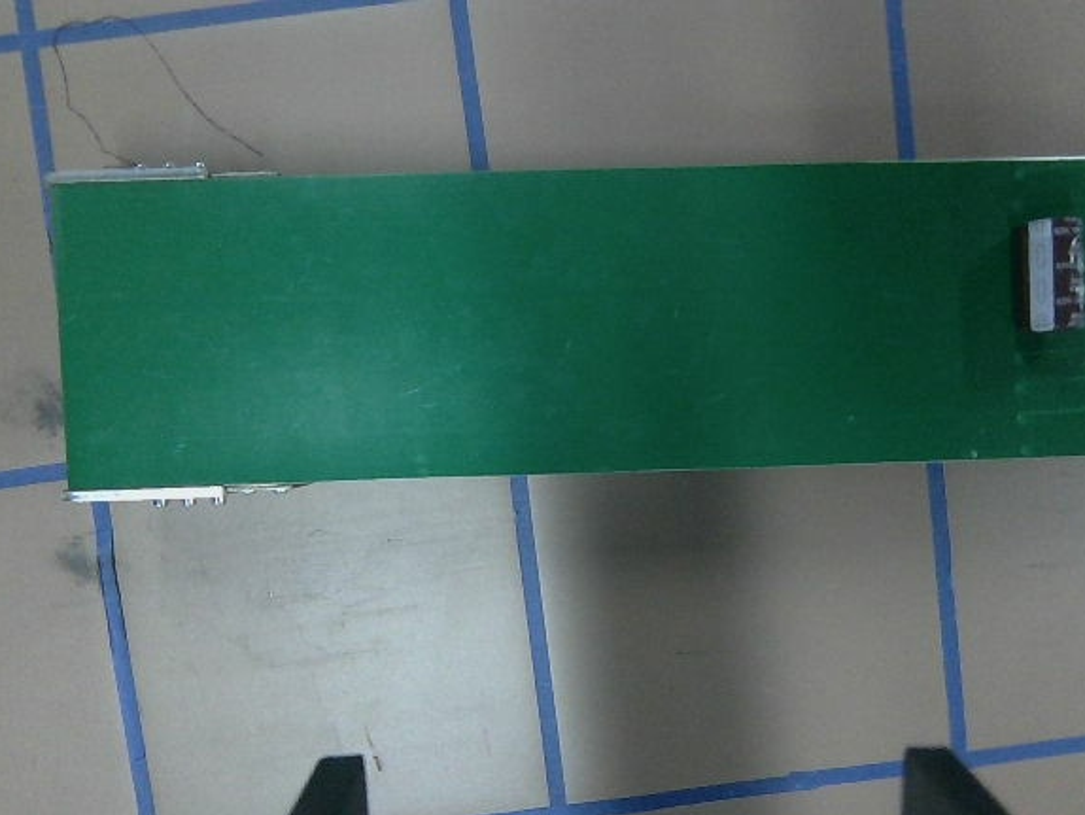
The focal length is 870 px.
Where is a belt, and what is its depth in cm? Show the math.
Position in the image: (515, 320)
Opposite edges: (604, 170), (613, 471)
Span in the image = √((613 - 604)² + (471 - 170)²) = 301 px
Actual span ≈ 15.0 cm
Depth = focal length × actual span / span in the image = 870 × 15.0 / 301 = 43.4 cm
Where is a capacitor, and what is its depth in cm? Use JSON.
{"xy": [1057, 275], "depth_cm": 42.4}
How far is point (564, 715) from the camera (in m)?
0.518
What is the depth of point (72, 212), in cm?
42.5
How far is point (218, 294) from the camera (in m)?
0.432
